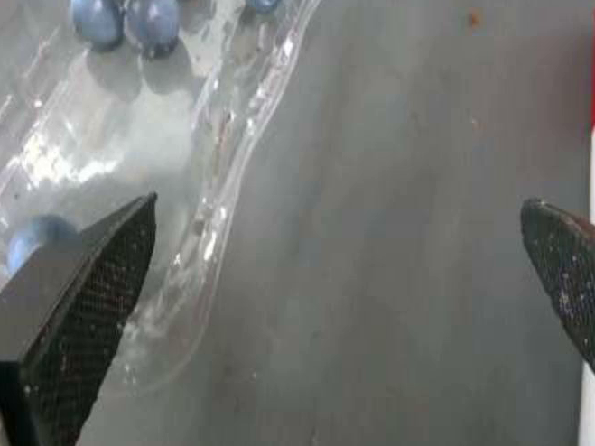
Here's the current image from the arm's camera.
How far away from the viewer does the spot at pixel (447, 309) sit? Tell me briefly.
Maybe 0.152 m.
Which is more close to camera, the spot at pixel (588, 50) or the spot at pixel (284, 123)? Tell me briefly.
Going with the spot at pixel (284, 123).
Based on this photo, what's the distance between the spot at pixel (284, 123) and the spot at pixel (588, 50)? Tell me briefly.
Roughly 0.161 m.
